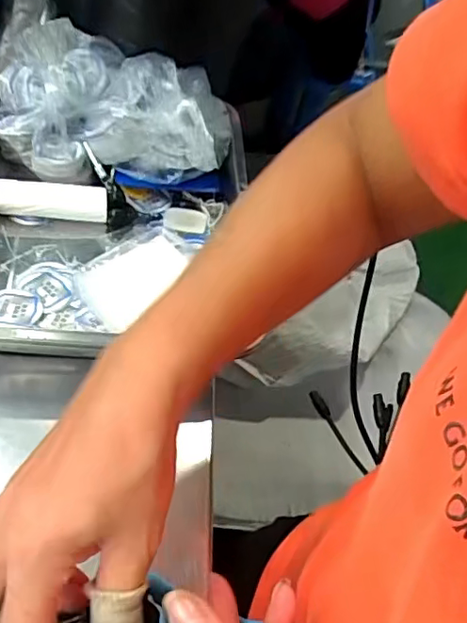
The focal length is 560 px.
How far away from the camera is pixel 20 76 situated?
1.972 ft

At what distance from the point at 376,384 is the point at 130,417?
1095mm

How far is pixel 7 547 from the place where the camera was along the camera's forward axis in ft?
0.620

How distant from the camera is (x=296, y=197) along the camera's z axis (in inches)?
11.49

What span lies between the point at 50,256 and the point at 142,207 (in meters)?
0.124

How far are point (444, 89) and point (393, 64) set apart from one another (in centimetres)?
4.1

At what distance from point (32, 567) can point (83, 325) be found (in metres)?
0.313

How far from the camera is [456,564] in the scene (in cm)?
17.8

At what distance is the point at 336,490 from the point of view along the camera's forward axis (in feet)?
3.456

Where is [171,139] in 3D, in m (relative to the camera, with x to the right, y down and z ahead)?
(-0.064, -0.158, 0.584)

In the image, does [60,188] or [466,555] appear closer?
[466,555]

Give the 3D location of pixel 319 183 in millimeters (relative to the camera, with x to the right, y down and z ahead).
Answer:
(39, -57, 297)

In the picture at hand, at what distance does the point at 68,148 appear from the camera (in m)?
0.585

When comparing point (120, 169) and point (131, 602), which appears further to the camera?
point (120, 169)

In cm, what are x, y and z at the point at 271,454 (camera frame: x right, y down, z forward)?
(7.3, 28.1, 107.2)

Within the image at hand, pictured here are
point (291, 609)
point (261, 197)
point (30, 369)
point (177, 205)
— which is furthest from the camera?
point (177, 205)

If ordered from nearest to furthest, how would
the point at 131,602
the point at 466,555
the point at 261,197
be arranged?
the point at 466,555
the point at 131,602
the point at 261,197

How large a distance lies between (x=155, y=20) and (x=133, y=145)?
0.274 meters

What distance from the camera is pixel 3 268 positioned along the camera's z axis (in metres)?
0.507

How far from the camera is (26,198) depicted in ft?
1.815

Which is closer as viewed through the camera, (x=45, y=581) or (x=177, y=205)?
(x=45, y=581)

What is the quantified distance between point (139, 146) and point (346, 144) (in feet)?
1.042

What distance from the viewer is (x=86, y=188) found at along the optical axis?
575 millimetres
